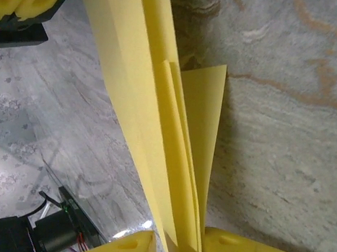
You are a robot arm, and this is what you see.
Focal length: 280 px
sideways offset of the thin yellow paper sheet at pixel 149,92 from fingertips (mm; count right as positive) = -8
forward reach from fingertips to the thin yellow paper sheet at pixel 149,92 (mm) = 6
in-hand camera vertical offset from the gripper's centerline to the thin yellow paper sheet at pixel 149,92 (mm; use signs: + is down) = -50
